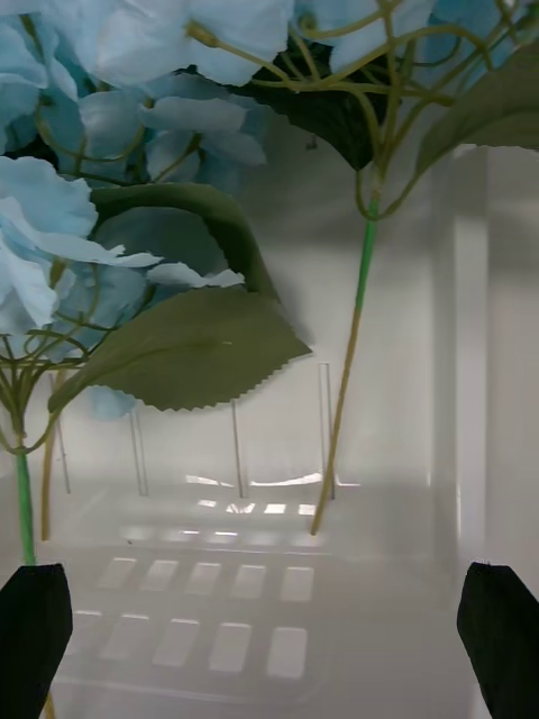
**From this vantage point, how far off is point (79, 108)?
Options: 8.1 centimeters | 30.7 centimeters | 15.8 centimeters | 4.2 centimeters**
15.8 centimeters

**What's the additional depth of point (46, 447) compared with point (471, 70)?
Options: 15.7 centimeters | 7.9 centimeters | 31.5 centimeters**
7.9 centimeters

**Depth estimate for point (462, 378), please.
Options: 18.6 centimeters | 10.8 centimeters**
18.6 centimeters

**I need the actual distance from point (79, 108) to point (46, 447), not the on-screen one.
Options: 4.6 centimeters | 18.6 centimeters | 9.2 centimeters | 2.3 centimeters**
18.6 centimeters

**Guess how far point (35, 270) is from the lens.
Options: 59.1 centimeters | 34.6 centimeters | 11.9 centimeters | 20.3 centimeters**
11.9 centimeters

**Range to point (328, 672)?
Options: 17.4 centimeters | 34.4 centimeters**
17.4 centimeters

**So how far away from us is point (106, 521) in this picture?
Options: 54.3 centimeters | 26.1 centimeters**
26.1 centimeters

